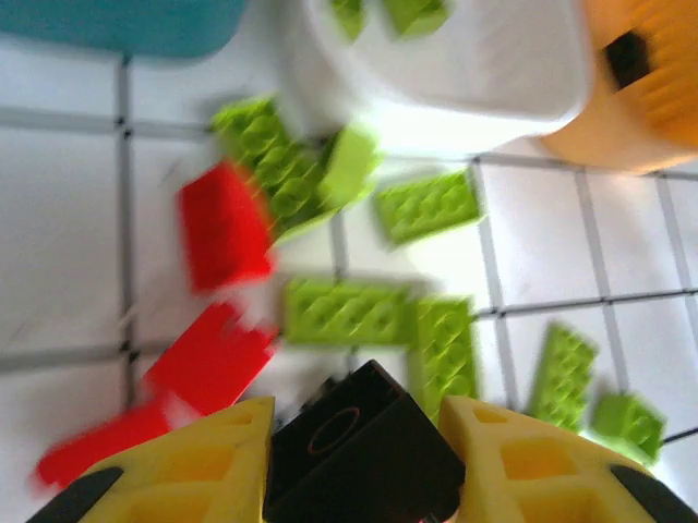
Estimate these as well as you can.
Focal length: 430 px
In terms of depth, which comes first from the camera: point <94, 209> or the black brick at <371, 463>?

the black brick at <371, 463>

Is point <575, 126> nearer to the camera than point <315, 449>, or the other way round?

point <315, 449>

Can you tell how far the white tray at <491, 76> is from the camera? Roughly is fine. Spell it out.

eleven inches

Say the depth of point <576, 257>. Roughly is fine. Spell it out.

twelve inches

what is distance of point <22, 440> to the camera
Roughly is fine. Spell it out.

six inches

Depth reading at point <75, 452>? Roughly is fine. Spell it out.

five inches

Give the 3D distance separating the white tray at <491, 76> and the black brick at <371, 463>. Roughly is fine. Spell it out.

eleven inches

